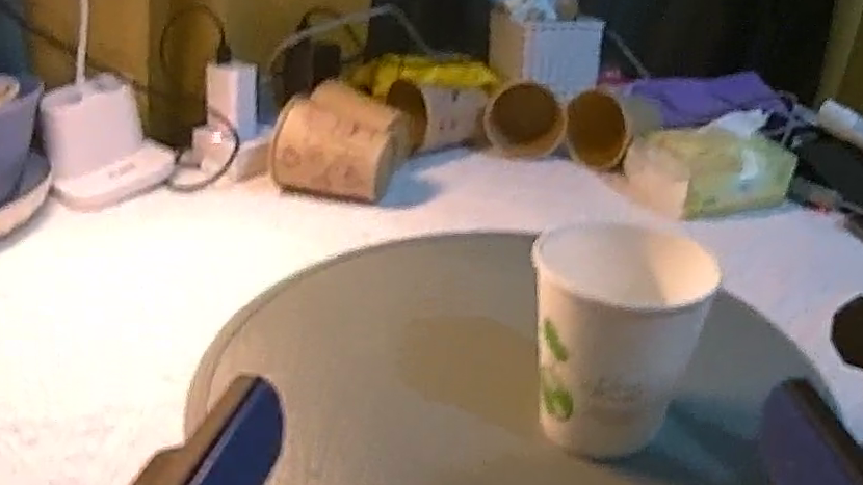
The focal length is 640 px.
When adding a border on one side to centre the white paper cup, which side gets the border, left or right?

Right

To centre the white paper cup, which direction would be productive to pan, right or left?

Right

